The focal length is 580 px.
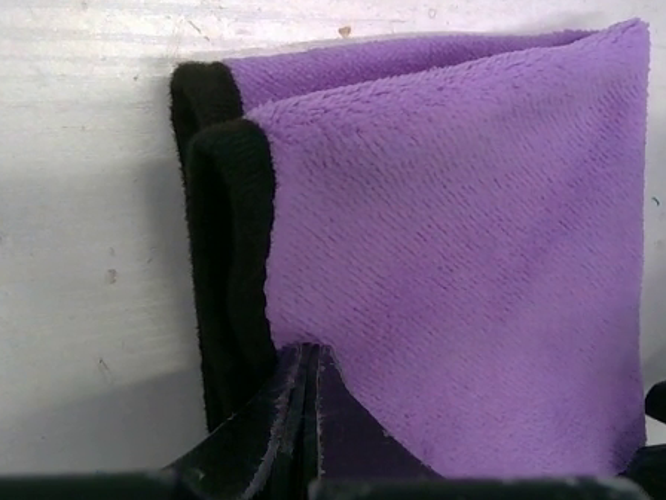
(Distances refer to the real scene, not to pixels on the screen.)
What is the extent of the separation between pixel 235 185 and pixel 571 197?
9.9cm

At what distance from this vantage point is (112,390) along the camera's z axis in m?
0.137

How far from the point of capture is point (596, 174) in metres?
0.163

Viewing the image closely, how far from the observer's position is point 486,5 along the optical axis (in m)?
0.168

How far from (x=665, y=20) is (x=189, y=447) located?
0.692ft

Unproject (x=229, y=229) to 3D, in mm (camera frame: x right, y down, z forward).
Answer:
(-22, -4, 122)

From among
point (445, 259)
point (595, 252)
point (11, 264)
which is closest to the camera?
point (11, 264)

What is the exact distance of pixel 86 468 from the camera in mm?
137

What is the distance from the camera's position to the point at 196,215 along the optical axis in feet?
0.403

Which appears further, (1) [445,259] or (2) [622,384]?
(2) [622,384]

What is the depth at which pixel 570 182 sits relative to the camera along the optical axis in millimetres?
159

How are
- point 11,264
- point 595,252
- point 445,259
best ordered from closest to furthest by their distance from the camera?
point 11,264 < point 445,259 < point 595,252

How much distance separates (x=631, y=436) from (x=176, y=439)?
0.146m

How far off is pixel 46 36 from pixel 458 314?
11.8 centimetres

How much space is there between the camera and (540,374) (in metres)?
0.173

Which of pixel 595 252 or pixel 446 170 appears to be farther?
pixel 595 252

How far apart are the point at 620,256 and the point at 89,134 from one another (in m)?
0.152

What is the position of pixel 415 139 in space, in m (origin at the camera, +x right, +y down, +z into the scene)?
(0.019, -0.025, 0.130)

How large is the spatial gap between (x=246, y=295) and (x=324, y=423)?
43 mm

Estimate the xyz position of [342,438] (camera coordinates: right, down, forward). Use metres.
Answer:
(0.001, 0.029, 0.087)

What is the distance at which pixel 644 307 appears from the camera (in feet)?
0.728

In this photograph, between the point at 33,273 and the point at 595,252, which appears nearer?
the point at 33,273

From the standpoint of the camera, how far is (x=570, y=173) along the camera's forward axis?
6.24 inches
